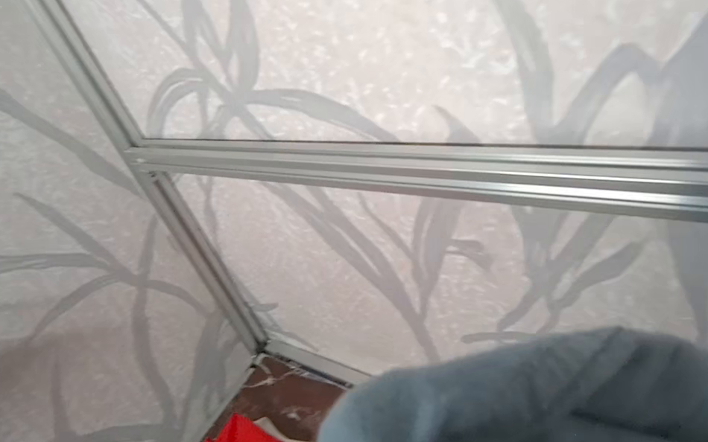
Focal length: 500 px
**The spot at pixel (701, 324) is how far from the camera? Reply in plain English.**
From the lens, the spot at pixel (701, 324) is about 15.8in away.

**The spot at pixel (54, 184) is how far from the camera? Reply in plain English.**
From the lens, the spot at pixel (54, 184) is about 27.1in away.

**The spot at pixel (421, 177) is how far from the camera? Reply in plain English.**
From the lens, the spot at pixel (421, 177) is about 17.2in away.

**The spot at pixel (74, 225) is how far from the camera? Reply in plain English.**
From the lens, the spot at pixel (74, 225) is about 28.2in away.

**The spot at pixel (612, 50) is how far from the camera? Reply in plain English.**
From the lens, the spot at pixel (612, 50) is about 11.9in away.

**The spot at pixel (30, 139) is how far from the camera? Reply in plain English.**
From the lens, the spot at pixel (30, 139) is about 26.0in away.

